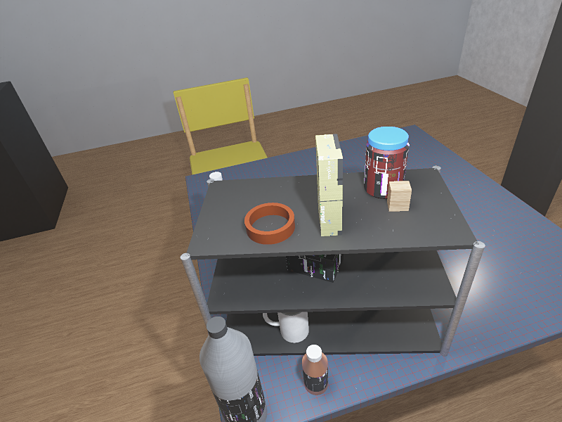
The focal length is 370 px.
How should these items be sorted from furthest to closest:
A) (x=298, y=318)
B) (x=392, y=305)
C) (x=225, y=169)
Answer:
(x=225, y=169) > (x=298, y=318) > (x=392, y=305)

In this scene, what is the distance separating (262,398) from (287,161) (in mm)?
1013

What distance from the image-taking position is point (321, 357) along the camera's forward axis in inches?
28.47

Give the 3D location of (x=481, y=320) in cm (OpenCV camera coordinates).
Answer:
(48.0, 26.1, 88.0)

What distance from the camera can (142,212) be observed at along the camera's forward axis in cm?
260.6

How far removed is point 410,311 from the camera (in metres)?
0.91

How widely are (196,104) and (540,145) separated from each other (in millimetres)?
1816

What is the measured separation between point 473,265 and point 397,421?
3.389 feet

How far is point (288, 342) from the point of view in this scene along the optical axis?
870 mm

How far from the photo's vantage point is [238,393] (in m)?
0.62

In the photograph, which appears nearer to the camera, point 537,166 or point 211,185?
point 211,185

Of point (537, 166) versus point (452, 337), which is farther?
point (537, 166)

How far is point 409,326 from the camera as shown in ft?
2.87

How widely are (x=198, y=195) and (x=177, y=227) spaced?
3.625ft

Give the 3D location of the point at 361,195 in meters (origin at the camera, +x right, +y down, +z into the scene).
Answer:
(0.166, -0.033, 0.758)

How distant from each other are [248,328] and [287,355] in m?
0.12

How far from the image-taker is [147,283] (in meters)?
2.07

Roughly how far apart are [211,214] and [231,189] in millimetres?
92

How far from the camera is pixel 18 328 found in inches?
74.78

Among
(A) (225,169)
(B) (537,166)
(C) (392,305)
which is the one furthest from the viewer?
(B) (537,166)

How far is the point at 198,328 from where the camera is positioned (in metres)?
1.80

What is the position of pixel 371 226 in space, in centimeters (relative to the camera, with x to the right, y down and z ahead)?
(16.7, 2.9, 67.9)

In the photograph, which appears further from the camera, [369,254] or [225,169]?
[225,169]
